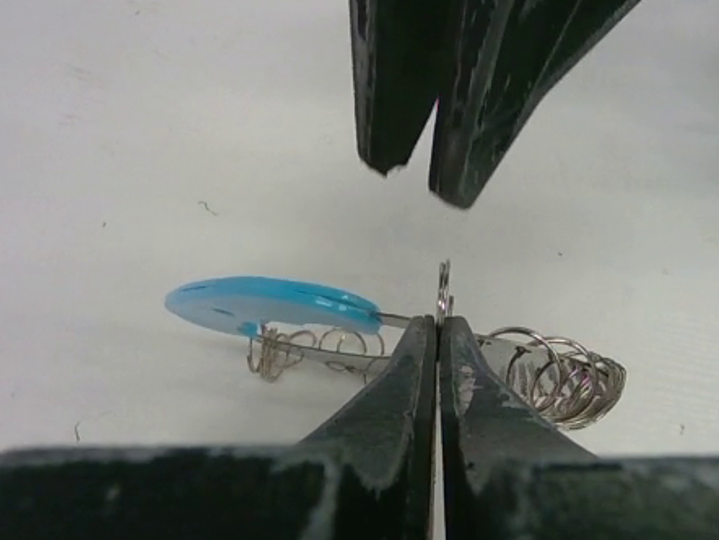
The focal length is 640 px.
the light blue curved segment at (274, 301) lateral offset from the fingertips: Left by 42 mm.
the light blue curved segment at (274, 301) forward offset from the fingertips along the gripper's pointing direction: 13 mm.
